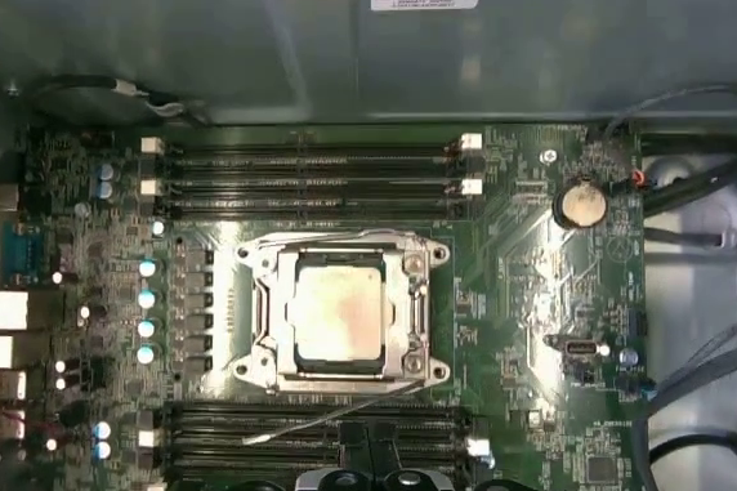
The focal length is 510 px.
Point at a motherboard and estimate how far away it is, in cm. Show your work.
Pixel: (255, 281)
Opposite edges: (50, 339), (645, 332)
Size in the image = sqrt((645 - 50)^2 + (339 - 332)^2) = 595 px
Actual size ≈ 28.3 cm
Distance = focal length * actual size / size in the image = 510 * 28.3 / 595 = 24.3 cm
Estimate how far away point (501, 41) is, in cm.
16.7
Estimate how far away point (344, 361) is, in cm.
23.8
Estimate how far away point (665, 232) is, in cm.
25.1
